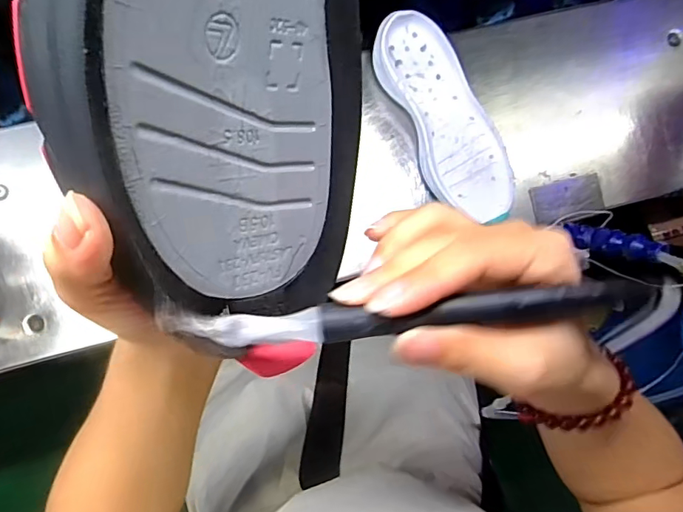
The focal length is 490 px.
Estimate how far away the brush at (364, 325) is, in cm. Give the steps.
Edges: (159, 325), (680, 305)
True size parallel to the image plane ≈ 18.7 cm
Apparent size = sqrt((680 - 159)^2 + (325 - 305)^2) = 521 px
Distance from the camera = focal length * true size / apparent size = 490 * 18.7 / 521 = 17.6 cm
